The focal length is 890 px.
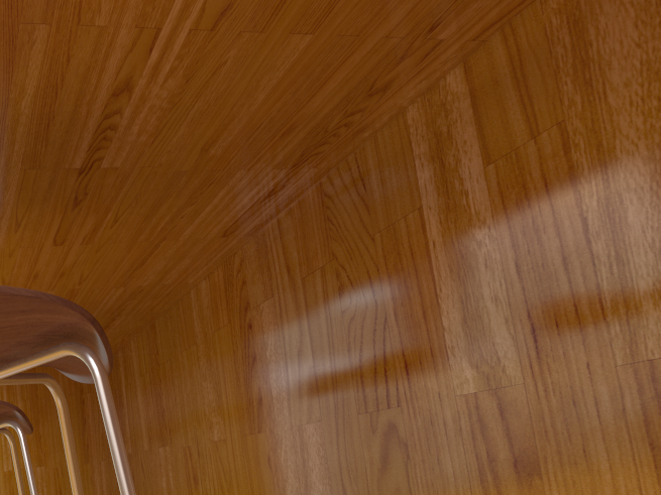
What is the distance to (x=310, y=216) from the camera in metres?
1.19

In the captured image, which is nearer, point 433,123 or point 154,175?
point 433,123

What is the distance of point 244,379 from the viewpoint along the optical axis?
4.88 feet

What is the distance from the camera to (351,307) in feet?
3.57

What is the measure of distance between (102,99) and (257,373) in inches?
28.3

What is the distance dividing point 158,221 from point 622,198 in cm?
72

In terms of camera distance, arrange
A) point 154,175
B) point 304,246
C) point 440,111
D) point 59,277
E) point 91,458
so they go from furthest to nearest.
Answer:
point 91,458, point 59,277, point 304,246, point 154,175, point 440,111

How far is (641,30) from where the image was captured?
632 mm

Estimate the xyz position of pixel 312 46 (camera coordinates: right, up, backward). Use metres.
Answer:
(-0.02, 0.17, -0.76)

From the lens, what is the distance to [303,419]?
4.11 feet

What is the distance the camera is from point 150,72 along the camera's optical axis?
0.75 meters

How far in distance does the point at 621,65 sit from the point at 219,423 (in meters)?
1.17

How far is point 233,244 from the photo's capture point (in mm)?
1430

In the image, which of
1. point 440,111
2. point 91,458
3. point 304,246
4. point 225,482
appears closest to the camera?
point 440,111

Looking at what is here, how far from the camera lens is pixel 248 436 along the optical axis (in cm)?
148

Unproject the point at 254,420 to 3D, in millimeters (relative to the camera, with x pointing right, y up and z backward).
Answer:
(-124, -284, -1451)

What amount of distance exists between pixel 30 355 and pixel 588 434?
1.62ft

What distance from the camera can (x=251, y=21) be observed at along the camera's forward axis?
2.28 ft

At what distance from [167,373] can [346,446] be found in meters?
0.97

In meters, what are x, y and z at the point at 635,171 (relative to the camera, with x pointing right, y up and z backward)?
(0.22, 0.05, -0.64)

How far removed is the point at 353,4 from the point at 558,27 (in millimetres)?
162

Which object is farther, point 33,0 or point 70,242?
point 70,242

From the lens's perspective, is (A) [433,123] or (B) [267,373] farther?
(B) [267,373]
